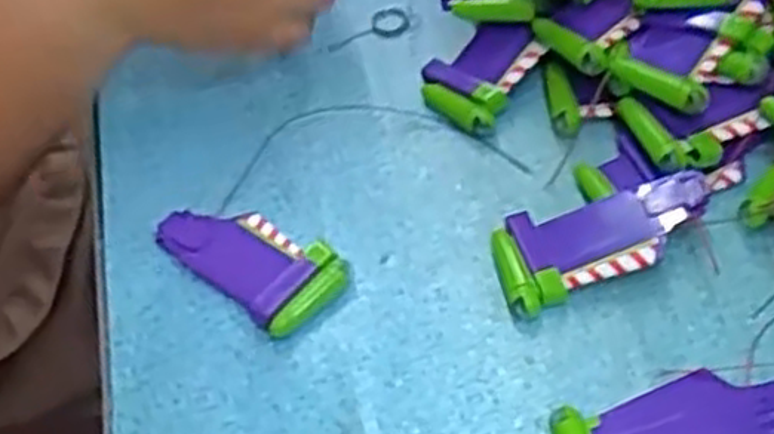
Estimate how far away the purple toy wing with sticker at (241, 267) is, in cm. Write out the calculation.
Opposite edges: (173, 211), (309, 320)
Real span ≈ 7.4 cm
Apparent span = √((309 - 173)² + (320 - 211)²) = 174 px
Focal length ≈ 1000 px
Distance from the camera = focal length × real span / apparent span = 1000 × 7.4 / 174 = 42.5 cm
